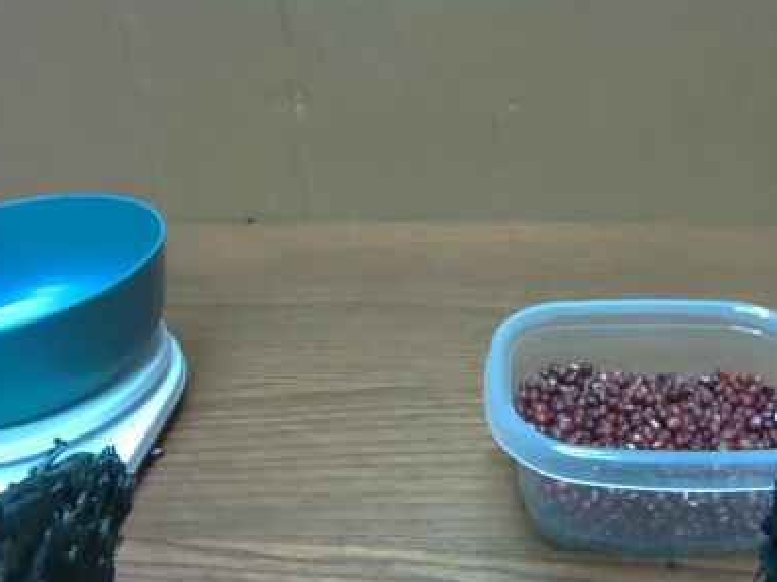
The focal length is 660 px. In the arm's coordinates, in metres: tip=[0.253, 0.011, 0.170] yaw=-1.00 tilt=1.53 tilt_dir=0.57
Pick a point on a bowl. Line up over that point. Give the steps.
Bowl: at (33, 328)
Where the gripper would land: below the picture
Error right in the picture: about -0.190 m
Error up in the picture: about 0.174 m
Picture right, in the arm's axes = (cos(yaw), sin(yaw)) = (cos(-1.00), sin(-1.00)) = (0.540, -0.841)
Picture up, in the arm's axes = (-sin(yaw), cos(yaw)) = (0.841, 0.540)
Move = error right * picture right + error up * picture up = -0.190 * (0.540, -0.841) + 0.174 * (0.841, 0.540) = (0.044, 0.254) m
New position = tip + move = (0.253, 0.011) + (0.044, 0.254) = (0.297, 0.265) m
Distance to move = sqrt(0.044^2 + 0.254^2) = 0.258 m
Lined up before moving (within 0.02 m)? 0.258 >= 0.02, so no
